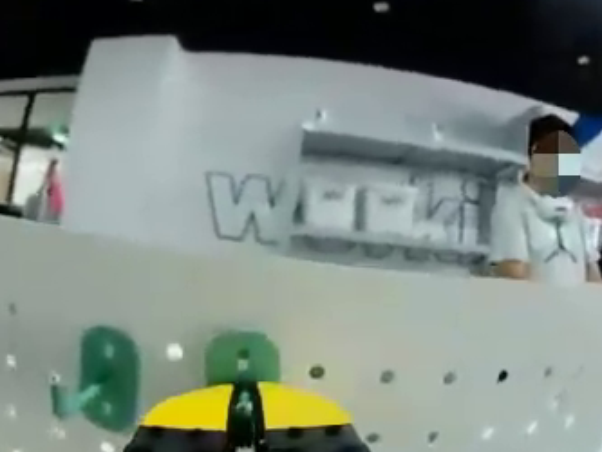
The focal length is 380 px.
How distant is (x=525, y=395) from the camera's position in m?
0.134

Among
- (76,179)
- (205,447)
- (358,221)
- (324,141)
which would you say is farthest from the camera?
(76,179)

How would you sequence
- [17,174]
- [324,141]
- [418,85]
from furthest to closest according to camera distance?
1. [17,174]
2. [418,85]
3. [324,141]

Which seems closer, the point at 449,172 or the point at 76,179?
the point at 76,179

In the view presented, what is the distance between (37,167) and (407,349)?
3.765 m

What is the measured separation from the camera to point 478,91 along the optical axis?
259.6 cm

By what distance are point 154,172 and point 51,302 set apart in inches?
97.60

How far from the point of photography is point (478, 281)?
0.448 ft

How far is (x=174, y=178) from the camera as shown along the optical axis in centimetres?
255.2

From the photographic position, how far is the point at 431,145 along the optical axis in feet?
6.950

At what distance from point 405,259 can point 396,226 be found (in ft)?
1.724

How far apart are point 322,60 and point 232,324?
9.171ft

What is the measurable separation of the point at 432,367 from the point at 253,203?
2.458 meters

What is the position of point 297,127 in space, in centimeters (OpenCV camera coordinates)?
(-1.7, -67.8, 258.8)

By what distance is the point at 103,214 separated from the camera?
2337mm

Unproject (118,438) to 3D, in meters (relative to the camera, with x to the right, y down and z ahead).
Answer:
(-0.071, 0.089, 0.127)

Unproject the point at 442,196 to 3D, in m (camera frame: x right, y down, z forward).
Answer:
(1.022, -0.203, 2.633)

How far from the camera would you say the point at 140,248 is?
0.433ft

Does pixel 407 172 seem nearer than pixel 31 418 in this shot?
No

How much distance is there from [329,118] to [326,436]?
2115 mm

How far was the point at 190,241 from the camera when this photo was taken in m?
2.512

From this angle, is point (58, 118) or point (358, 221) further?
point (58, 118)

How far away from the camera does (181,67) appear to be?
260.0 centimetres
